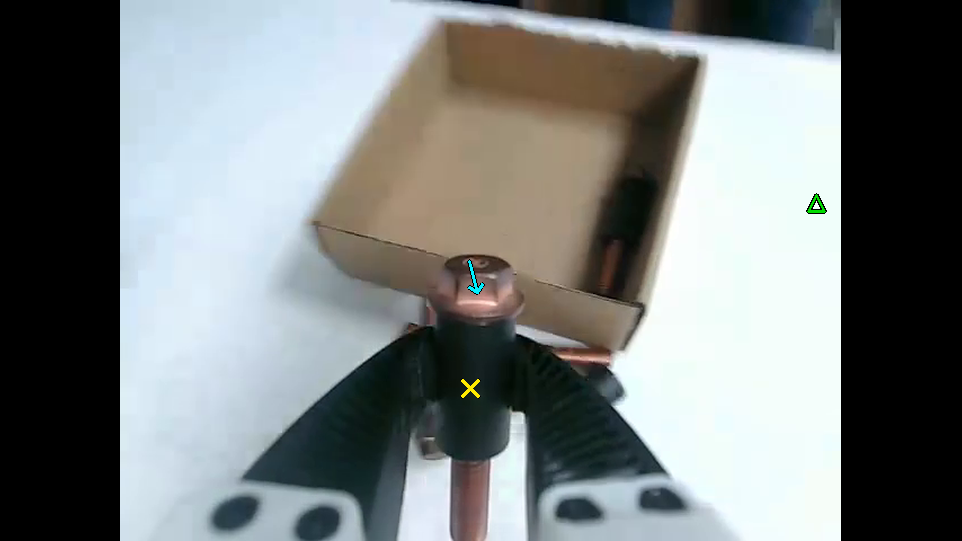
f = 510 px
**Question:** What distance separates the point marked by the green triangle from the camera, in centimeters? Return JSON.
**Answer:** {"result_cm": 28.3}

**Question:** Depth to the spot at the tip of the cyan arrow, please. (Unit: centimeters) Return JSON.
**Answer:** {"result_cm": 12.1}

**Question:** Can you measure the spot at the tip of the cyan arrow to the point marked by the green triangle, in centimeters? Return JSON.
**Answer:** {"result_cm": 24.9}

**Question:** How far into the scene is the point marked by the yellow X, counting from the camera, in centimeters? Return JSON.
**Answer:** {"result_cm": 12.8}

